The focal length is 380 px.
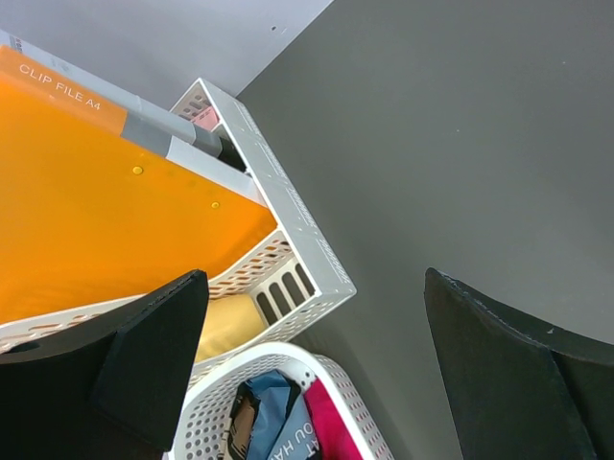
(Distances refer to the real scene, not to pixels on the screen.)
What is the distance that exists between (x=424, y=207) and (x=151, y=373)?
1.160 feet

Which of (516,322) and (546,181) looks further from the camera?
(546,181)

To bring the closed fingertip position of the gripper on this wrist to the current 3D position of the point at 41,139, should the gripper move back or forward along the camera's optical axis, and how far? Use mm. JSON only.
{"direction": "forward", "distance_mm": 126}

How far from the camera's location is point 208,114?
495mm

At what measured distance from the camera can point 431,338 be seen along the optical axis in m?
0.385

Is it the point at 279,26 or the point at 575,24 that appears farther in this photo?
the point at 279,26

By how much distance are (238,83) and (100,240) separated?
308 millimetres

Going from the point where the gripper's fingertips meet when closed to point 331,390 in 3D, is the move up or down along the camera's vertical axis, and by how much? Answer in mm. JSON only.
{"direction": "down", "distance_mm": 125}

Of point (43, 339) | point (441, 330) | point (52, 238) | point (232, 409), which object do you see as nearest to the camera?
point (43, 339)

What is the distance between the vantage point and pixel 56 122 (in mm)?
272

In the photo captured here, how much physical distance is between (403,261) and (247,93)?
13.32 inches

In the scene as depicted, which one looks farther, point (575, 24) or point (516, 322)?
point (575, 24)

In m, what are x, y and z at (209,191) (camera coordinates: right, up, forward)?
(-0.103, 0.040, 0.376)

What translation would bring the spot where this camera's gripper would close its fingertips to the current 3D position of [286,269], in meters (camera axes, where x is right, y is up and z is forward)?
(-0.033, -0.030, 0.326)

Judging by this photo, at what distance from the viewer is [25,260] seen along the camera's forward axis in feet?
1.082

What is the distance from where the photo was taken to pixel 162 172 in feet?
1.113

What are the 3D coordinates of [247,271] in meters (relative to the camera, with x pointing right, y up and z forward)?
(-0.076, -0.048, 0.440)

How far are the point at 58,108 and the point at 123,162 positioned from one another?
0.062 m

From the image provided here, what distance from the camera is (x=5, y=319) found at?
0.360 m

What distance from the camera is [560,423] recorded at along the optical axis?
2.60 inches

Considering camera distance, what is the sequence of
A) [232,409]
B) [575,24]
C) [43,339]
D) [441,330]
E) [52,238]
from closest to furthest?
[43,339] → [441,330] → [52,238] → [575,24] → [232,409]

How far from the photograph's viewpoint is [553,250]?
0.344 metres

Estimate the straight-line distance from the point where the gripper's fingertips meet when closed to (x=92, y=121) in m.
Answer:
0.240

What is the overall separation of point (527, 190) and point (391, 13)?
27.0cm

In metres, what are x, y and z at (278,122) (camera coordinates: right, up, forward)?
(-0.046, 0.150, 0.518)

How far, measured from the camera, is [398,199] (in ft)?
1.384

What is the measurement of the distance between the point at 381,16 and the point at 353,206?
0.240m
